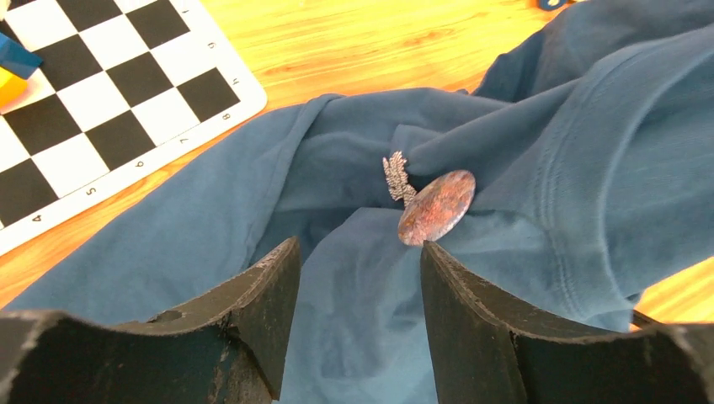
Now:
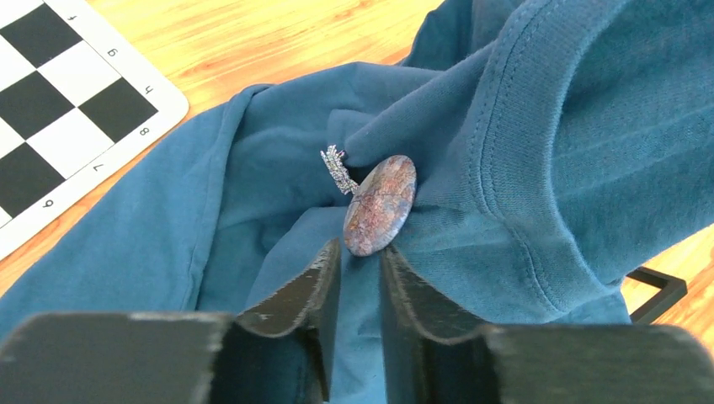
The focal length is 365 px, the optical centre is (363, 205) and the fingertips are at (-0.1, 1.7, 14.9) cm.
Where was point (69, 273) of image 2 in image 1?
[148, 226]
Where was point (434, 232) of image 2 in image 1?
[483, 235]
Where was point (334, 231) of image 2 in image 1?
[385, 227]
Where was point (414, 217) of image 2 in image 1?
[468, 219]
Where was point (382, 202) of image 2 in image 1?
[441, 204]
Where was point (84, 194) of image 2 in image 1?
[169, 162]
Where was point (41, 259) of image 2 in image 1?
[128, 210]
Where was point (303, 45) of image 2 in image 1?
[373, 63]
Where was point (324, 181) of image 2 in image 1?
[376, 186]
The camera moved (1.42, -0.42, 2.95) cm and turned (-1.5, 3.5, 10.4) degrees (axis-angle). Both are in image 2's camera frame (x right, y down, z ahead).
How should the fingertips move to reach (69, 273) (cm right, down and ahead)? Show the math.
In image 1: (148, 226)
Lens distortion: small
Without the rotation = (148, 226) rotated by (1.5, -3.5, -10.4) degrees = (124, 259)
Disparity in x = 124 − 69 = 55 px
Pixels from centre = 124 − 363 = -239 px
Depth = (focal length × move right − pixels from centre × move ahead) ÷ disparity = (365 × 1.42 − (-239) × 2.95) ÷ 55 = (518.3 − (-705.05)) ÷ 55 = 1223.35 ÷ 55 = 22.2 cm
Right of the camera ≈ -18.2 cm
Down from the camera ≈ 4.2 cm
From the fingertips = (right, down, depth) − fingertips = (-18.2, 4.2, 22.2) − (-0.1, 1.7, 14.9) = (-18.1, 2.5, 7.3) cm
Would closing now pinch that exact spot? no
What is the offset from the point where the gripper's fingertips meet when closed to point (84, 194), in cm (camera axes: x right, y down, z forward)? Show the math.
In image 1: (169, 162)
Lens distortion: small
Without the rotation = (169, 162) rotated by (1.5, -3.5, -10.4) degrees = (133, 190)
Disparity in x = 133 − 84 = 49 px
Pixels from centre = 133 − 363 = -230 px
Depth = (focal length × move right − pixels from centre × move ahead) ÷ disparity = (365 × 1.42 − (-230) × 2.95) ÷ 49 = (518.3 − (-678.5)) ÷ 49 = 1196.8 ÷ 49 = 24.4 cm
Right of the camera ≈ -18.9 cm
Down from the camera ≈ -0.7 cm
From the fingertips = (right, down, depth) − fingertips = (-18.9, -0.7, 24.4) − (-0.1, 1.7, 14.9) = (-18.8, -2.4, 9.5) cm
Would closing now pinch that exact spot? no
